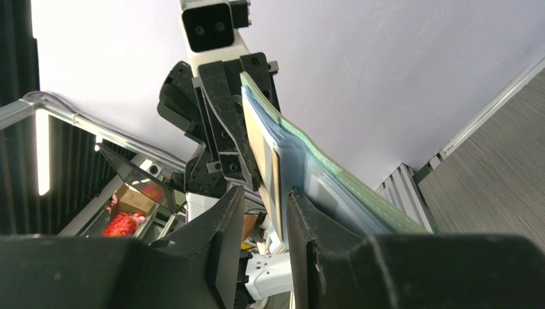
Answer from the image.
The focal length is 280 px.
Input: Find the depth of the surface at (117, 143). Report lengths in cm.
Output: The camera is 75.9 centimetres from the surface at (117, 143).
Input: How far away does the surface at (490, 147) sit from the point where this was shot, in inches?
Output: Estimated at 18.8 inches.
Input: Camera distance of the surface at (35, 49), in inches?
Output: Somewhere near 78.6 inches.
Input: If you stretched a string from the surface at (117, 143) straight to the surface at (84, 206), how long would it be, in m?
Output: About 4.157 metres, straight-line.
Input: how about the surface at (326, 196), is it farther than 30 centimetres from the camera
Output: No
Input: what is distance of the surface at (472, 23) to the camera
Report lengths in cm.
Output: Looks like 51.0 centimetres.
